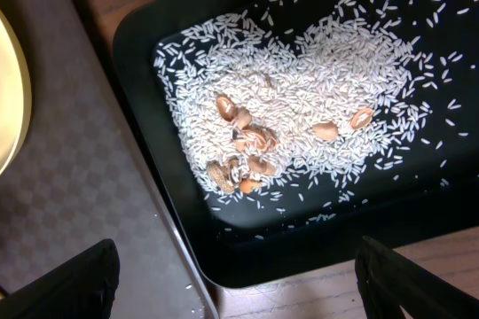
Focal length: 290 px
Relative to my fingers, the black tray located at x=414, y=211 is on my right.
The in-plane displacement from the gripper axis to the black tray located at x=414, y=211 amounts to 13.2cm to the right and 5.0cm down.
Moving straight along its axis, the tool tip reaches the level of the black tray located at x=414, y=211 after 10.1cm.
